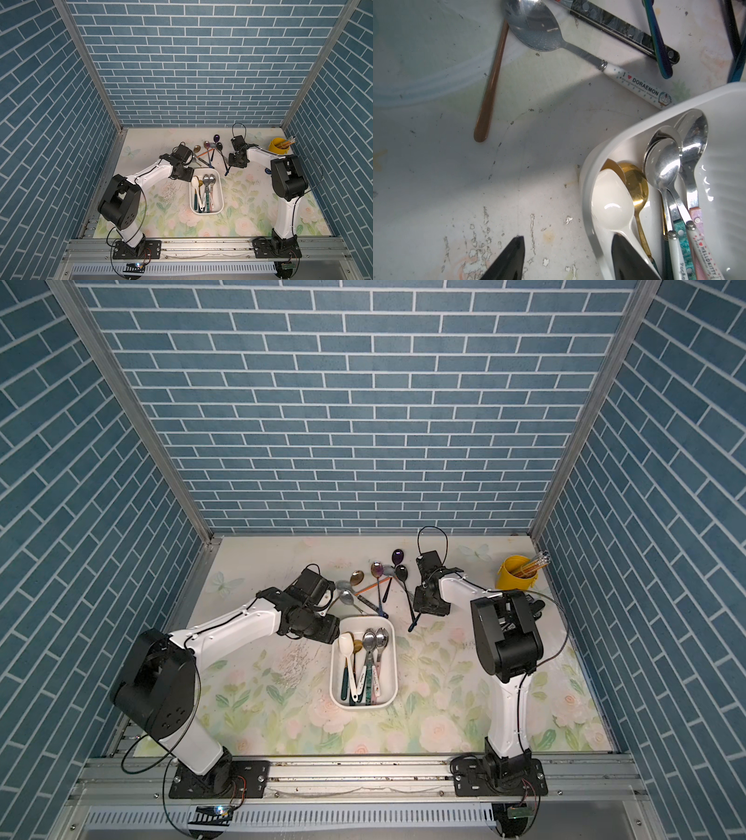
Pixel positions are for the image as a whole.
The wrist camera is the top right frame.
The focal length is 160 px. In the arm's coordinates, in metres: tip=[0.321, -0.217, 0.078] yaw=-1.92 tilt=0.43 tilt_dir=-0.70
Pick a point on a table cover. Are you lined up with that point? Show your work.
Table cover: at (421, 181)
Spot straight below the gripper: (560, 193)
Gap right in the image ≈ -0.126 m
Gap up in the image ≈ 0.018 m
Image right, in the arm's axes = (cos(yaw), sin(yaw)) = (cos(-1.92), sin(-1.92)) = (-0.342, -0.940)
Image up, in the arm's axes = (-sin(yaw), cos(yaw)) = (0.940, -0.342)
Move = gap right × image right + gap up × image up = -0.126 × (-0.342, -0.940) + 0.018 × (0.940, -0.342) = (0.060, 0.112) m
New position = tip + move = (0.321, -0.217) + (0.060, 0.112) = (0.381, -0.105) m
Length of the move = √(0.060² + 0.112²) = 0.127 m
Lined up (within 0.02 m)? 0.127 ≥ 0.02, so no
